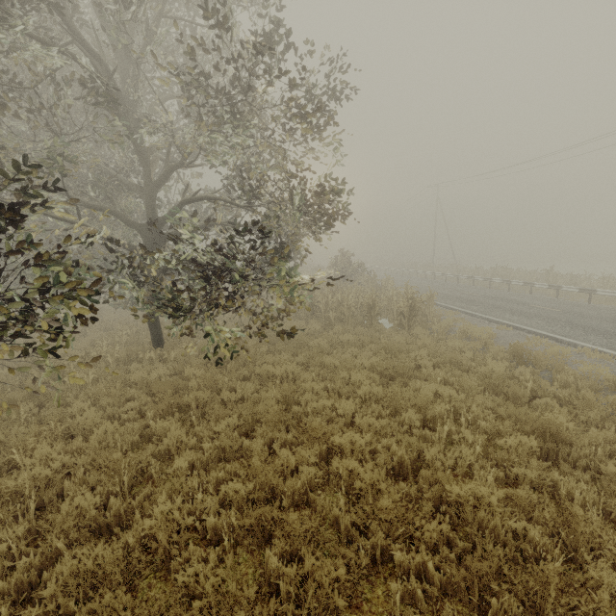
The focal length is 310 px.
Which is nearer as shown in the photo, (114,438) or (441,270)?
(114,438)

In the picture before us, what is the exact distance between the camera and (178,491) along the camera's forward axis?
452 cm

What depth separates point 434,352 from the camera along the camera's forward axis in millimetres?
9828

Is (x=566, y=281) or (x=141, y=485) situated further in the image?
(x=566, y=281)

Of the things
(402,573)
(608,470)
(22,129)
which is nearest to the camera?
(402,573)

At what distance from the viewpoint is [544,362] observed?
8430mm

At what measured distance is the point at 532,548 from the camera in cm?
353

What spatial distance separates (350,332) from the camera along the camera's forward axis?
12.7m

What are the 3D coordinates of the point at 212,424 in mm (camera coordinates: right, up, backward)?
(-1923, -2348, -6184)

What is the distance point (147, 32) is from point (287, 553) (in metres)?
12.4

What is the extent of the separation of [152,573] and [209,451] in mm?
1887

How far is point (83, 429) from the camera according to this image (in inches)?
248

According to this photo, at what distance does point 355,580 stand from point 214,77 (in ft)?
47.4

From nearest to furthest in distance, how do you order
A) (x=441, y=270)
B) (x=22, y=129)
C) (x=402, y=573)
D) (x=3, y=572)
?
(x=402, y=573)
(x=3, y=572)
(x=22, y=129)
(x=441, y=270)

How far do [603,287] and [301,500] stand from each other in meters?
23.3

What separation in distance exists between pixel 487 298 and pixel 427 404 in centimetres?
1531

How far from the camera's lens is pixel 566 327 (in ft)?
39.9

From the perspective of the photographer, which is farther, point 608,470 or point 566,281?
point 566,281

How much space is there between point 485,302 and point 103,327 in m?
20.3

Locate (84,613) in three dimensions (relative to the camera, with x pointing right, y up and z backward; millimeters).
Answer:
(-2163, -2953, -2977)

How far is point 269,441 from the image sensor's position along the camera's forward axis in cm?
582

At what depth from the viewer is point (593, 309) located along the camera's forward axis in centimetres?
1522

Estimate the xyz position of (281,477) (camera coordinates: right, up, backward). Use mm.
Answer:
(-388, -2491, -4516)
